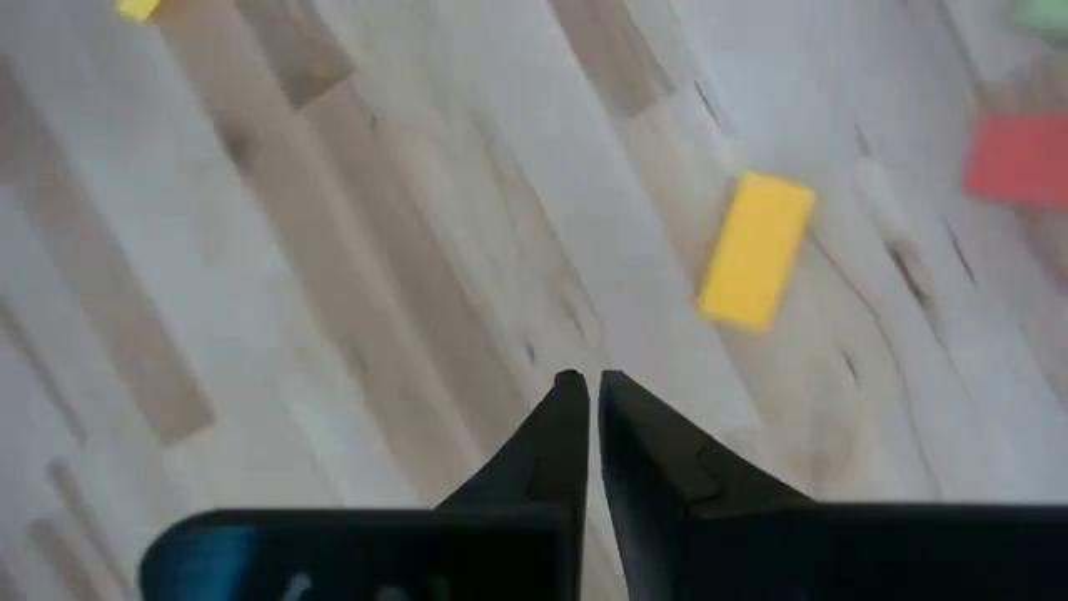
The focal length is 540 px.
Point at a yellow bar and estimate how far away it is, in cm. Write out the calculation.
Location: (755, 247)
Edge pixels: (729, 324), (781, 178)
Size in pixels = √((781 − 729)² + (324 − 178)²) = 155 px
Physical size ≈ 6.2 cm
Distance from the camera = focal length × physical size ÷ size in pixels = 540 × 6.2 ÷ 155 = 21.6 cm
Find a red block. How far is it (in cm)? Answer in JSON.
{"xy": [1018, 159], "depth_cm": 20.3}
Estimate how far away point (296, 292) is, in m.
0.274
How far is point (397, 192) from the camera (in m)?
0.253
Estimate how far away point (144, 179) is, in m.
0.278
